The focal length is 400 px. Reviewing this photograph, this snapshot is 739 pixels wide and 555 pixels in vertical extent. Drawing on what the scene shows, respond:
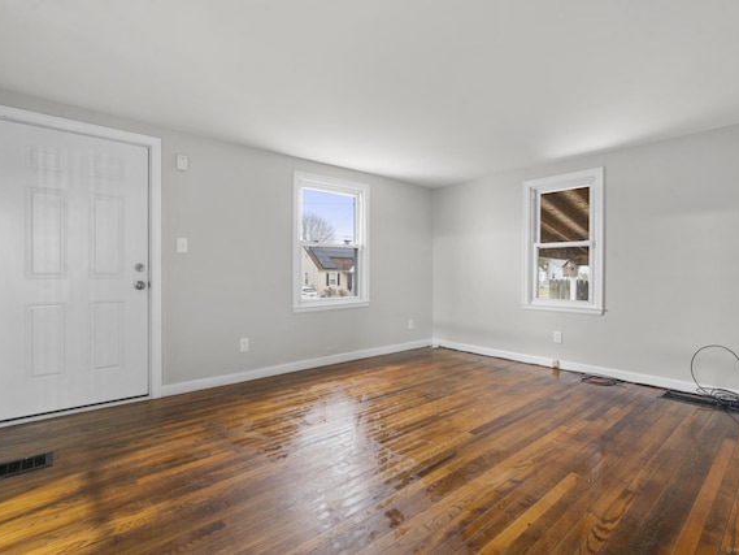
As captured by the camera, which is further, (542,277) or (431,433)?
(542,277)

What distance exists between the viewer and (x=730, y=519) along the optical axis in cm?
169

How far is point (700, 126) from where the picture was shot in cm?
329

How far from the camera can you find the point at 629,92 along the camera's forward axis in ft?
8.82

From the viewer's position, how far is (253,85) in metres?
2.68

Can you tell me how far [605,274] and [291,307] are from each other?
3.28 m

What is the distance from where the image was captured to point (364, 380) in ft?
12.9

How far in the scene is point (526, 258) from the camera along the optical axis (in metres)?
4.65

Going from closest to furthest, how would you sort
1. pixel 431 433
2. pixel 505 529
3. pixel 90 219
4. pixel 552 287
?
pixel 505 529 < pixel 431 433 < pixel 90 219 < pixel 552 287

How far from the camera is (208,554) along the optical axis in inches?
59.8

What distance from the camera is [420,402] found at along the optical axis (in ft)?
10.7

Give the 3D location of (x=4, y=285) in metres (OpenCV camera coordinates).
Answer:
(-2.52, 0.05, 2.82)

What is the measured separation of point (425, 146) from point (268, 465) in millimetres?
3079

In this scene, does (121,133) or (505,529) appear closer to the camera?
(505,529)

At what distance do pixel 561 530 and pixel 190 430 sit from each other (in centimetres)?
229

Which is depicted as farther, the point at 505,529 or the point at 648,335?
the point at 648,335

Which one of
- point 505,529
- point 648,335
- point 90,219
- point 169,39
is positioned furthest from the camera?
point 648,335

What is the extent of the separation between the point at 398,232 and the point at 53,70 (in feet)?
12.2

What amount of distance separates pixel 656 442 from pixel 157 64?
3.86 metres

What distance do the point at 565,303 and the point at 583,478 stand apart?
8.69ft

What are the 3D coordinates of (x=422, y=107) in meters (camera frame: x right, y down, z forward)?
(0.41, -1.29, 3.00)

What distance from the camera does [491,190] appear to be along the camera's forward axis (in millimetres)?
5020

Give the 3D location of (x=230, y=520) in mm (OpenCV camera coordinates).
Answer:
(-597, 1046, 1732)
